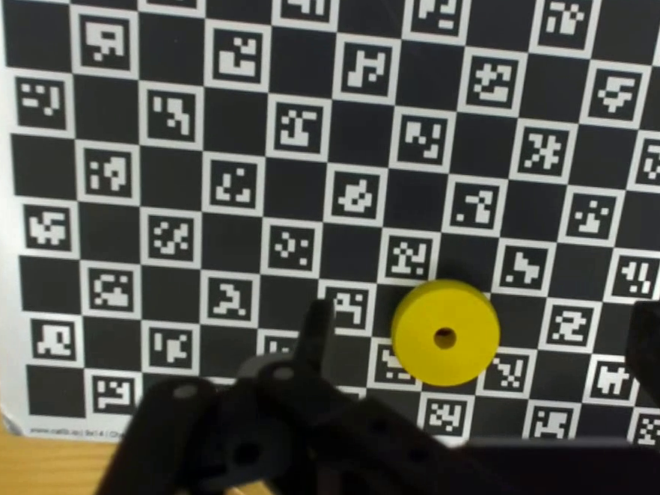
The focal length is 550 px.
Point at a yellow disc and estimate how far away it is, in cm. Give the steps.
Position in the image: (446, 328)
Edges: (391, 333), (499, 333)
Apparent size = 499 - 391 = 108 px
Physical size ≈ 3.6 cm
Distance = focal length · physical size / apparent size = 550 · 3.6 / 108 = 18.3 cm
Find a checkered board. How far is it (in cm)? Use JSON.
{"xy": [279, 137], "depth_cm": 17.6}
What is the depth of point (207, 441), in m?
0.100
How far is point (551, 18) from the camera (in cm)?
17.0
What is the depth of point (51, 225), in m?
0.181
